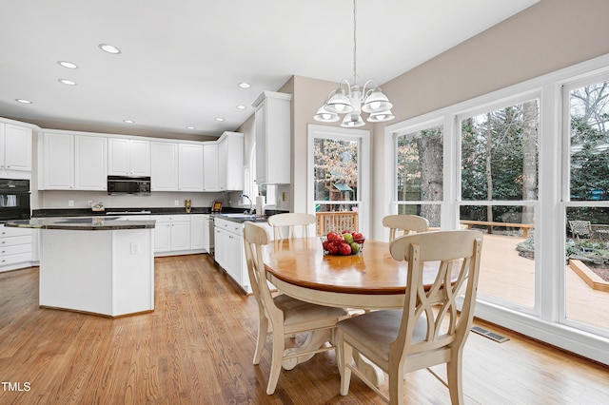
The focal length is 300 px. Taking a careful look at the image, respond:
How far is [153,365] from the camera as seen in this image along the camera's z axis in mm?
2123

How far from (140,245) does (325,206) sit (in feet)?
7.29

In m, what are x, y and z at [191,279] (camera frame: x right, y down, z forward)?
(-1.64, 1.13, 4.41)

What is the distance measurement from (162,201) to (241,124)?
251 cm

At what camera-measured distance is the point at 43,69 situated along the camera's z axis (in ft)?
11.8

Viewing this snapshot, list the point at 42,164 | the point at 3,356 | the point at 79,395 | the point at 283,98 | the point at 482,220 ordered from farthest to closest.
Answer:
the point at 42,164, the point at 283,98, the point at 482,220, the point at 3,356, the point at 79,395

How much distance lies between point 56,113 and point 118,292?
13.7ft

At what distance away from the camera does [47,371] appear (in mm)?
2043

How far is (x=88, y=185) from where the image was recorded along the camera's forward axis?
5.79 meters

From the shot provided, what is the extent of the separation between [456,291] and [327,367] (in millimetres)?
1152

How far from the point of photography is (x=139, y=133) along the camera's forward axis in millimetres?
6512

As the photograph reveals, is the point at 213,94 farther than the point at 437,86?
Yes

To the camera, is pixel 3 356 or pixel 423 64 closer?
pixel 3 356

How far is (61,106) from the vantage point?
495 centimetres

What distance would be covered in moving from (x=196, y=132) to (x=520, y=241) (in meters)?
6.33

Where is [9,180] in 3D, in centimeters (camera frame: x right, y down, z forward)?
(-480, -36, 493)

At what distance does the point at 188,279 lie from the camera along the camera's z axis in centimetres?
446

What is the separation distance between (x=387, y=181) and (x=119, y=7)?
3308mm

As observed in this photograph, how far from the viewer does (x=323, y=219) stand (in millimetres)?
4035

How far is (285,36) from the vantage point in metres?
2.91

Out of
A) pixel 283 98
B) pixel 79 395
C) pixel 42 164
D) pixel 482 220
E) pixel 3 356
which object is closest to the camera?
pixel 79 395

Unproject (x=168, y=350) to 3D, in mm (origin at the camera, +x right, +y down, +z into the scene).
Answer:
(-1053, 1149, 2346)

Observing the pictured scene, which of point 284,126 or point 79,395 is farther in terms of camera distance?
point 284,126
